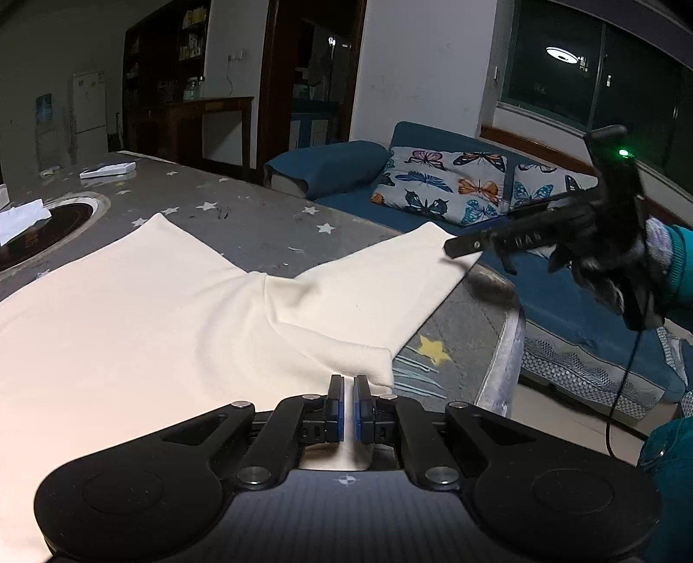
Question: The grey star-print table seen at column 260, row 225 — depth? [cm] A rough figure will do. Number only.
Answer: 34

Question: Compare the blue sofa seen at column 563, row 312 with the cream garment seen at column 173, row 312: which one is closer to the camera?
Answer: cream garment

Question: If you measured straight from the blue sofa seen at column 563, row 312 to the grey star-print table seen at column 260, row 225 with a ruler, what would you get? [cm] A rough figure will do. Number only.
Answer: 102

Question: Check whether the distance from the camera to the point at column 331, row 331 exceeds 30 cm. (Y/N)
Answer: N

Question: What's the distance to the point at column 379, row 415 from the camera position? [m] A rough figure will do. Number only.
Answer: 0.11

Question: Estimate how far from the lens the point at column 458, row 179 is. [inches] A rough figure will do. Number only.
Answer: 53

